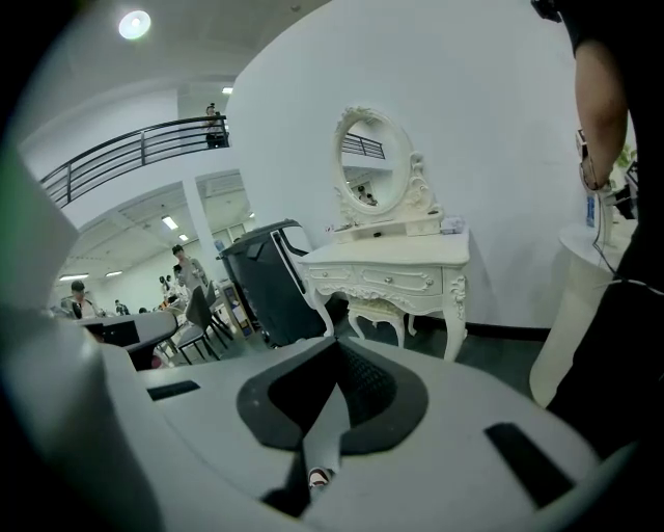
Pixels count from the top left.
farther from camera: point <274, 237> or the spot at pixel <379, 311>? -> point <274, 237>
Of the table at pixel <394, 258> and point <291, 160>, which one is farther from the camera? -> point <291, 160>
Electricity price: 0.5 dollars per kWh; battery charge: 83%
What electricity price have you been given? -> 0.5 dollars per kWh
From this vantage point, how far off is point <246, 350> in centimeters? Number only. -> 139.7
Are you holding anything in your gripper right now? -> No, the gripper doesn't appear to be holding anything.
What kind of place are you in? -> A large indoor room with white walls
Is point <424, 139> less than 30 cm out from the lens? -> no
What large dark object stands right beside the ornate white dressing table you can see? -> A black wheeled bin
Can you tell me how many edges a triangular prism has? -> Nine
